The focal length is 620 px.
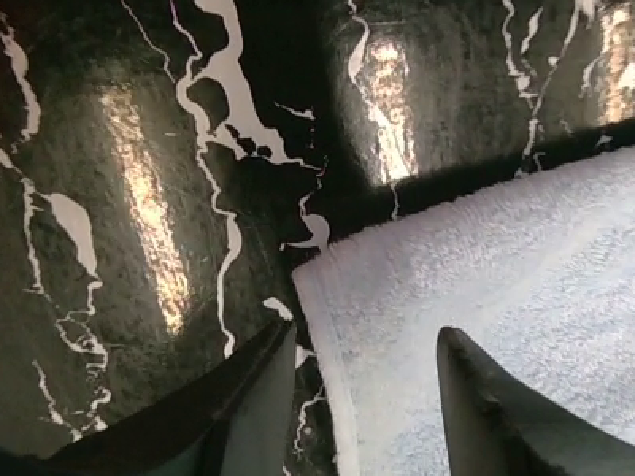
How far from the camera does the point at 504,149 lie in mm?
185

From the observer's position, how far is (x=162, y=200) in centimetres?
18.3

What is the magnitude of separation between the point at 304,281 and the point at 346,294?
0.014 meters

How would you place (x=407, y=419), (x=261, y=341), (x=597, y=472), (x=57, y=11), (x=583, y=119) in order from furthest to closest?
(x=407, y=419)
(x=583, y=119)
(x=57, y=11)
(x=261, y=341)
(x=597, y=472)

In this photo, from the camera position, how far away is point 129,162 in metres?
0.178

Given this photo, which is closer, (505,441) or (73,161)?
(505,441)

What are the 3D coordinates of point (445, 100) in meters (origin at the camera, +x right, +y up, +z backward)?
(0.037, 0.040, -0.178)

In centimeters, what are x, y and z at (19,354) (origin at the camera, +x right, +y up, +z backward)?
(-9.2, -3.6, -19.9)

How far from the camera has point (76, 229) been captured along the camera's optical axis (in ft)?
0.605

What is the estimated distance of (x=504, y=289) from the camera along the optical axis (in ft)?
0.644

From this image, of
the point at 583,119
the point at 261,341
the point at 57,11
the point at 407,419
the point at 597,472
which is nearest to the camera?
the point at 597,472

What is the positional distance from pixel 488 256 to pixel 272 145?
0.247ft

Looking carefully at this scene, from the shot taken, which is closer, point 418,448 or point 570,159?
point 570,159

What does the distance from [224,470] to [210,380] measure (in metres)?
0.022

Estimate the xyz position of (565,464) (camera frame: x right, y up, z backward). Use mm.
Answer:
(27, -25, -65)

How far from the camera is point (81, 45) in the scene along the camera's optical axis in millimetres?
165

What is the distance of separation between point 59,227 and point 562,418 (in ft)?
0.489

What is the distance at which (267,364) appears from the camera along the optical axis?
0.114m

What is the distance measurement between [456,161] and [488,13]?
0.139 feet

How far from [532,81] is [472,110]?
2.0 cm

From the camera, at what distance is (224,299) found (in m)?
0.197

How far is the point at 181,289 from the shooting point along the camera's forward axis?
0.639ft
